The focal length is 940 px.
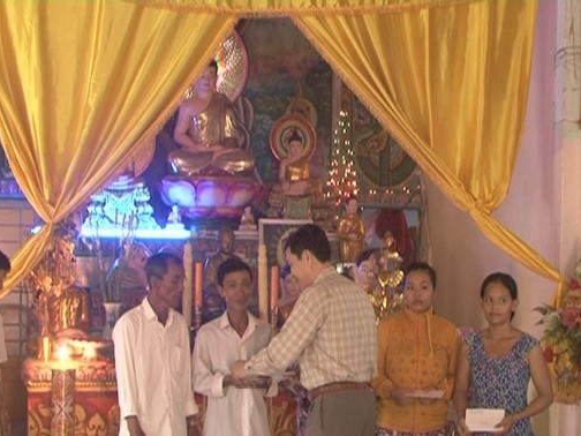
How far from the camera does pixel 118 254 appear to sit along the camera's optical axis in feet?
20.8

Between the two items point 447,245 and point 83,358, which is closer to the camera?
point 83,358

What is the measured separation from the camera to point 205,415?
456 centimetres

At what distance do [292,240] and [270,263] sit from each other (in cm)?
245

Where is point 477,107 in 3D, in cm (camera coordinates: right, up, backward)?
(100, 59, -507)

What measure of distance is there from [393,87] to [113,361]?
7.14 feet

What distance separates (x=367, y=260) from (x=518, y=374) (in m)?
1.86

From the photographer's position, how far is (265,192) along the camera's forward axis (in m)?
7.44

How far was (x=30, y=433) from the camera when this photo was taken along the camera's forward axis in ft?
16.6

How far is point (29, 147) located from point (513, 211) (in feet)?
9.96

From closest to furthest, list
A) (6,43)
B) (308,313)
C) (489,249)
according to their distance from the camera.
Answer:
(308,313), (6,43), (489,249)

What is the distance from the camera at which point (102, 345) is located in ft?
17.8

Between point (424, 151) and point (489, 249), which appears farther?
point (489, 249)

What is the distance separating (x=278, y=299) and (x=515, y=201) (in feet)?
5.33

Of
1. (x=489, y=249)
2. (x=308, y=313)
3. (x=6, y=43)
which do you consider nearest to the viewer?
(x=308, y=313)

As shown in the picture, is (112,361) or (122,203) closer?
(112,361)

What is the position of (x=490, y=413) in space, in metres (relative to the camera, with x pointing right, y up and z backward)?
(0.88, -0.86, -4.16)

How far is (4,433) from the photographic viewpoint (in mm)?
4553

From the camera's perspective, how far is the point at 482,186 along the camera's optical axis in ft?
16.5

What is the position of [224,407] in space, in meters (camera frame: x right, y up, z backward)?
(-0.31, -0.90, -4.48)

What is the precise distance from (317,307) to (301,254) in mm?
265

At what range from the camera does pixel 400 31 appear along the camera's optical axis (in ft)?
16.8

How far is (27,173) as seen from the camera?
15.2 ft
